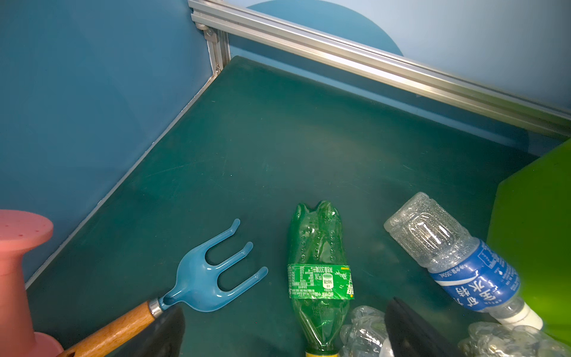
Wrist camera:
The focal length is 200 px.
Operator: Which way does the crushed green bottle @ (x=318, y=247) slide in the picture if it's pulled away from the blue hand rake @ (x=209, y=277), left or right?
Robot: Right.
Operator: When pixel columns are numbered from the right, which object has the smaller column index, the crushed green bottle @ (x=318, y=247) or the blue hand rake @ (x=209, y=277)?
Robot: The crushed green bottle.
